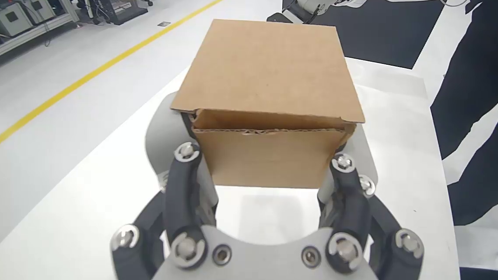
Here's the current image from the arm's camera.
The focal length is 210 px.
Looking at the picture, what's the actual width of the carton at (267,94)?
A. 8.5 cm
B. 4.0 cm
Answer: A
From this vantage point, how far off is the carton at (267,94)?
A. 9.7 cm
B. 5.6 cm
C. 3.3 cm
Answer: A
